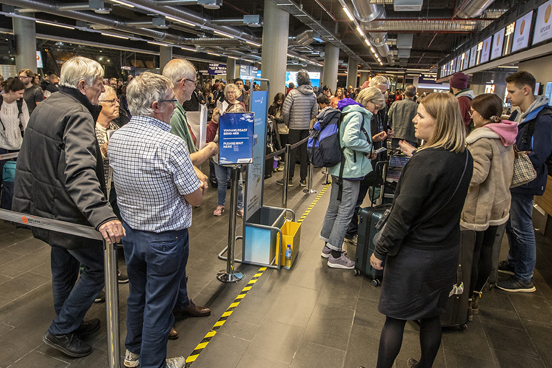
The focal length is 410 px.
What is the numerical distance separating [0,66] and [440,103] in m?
17.1

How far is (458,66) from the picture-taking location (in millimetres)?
16043

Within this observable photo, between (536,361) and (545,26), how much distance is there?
6200 mm

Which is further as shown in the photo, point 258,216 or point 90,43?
point 90,43

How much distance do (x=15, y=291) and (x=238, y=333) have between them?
1922mm

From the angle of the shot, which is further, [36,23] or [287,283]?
[36,23]

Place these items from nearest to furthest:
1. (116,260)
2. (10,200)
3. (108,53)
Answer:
(116,260)
(10,200)
(108,53)

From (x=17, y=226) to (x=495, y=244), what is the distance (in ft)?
15.1

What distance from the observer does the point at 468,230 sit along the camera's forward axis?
112 inches

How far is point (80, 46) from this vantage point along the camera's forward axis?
22.9m

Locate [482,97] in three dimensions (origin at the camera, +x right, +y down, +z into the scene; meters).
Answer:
(1.48, -0.62, 2.98)

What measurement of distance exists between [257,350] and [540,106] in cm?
307

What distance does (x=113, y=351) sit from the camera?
209 centimetres

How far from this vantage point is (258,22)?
40.7 feet

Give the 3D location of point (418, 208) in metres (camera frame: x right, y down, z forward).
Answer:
(0.69, 0.12, 2.01)

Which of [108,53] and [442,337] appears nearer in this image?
[442,337]

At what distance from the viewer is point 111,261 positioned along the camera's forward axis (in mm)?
2011

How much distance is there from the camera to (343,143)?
3920 millimetres

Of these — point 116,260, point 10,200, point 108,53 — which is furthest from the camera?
point 108,53

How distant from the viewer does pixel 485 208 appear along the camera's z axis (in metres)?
2.90

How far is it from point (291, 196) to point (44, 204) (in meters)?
4.83

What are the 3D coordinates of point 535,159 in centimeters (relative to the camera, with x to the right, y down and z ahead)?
(219, -21, 349)

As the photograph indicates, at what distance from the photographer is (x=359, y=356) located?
2721 millimetres
